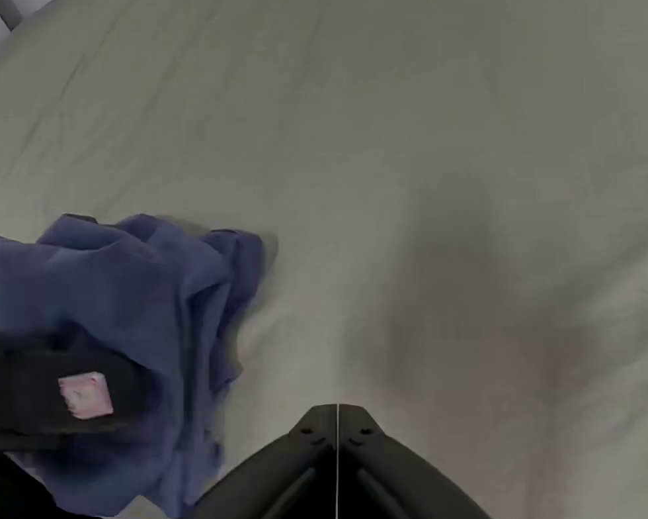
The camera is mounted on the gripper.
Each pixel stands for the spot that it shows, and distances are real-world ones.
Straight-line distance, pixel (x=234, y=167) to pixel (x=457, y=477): 23.7 cm.
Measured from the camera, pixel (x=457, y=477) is 15.0 cm away.
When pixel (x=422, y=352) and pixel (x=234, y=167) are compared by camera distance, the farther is pixel (x=234, y=167).
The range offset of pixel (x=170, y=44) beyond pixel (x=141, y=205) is 11.3 cm.
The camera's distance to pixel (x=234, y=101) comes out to 29.4 cm.
